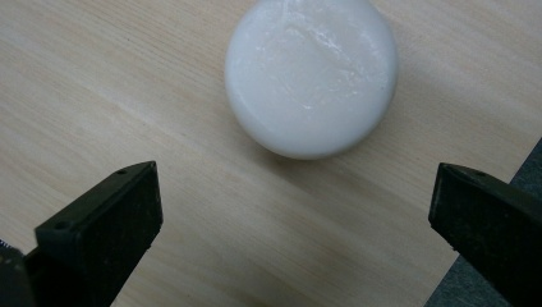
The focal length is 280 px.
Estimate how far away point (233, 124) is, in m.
0.142
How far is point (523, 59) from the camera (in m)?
0.121
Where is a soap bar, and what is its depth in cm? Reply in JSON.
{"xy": [312, 76], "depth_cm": 9.9}
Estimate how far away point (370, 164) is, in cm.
13.5
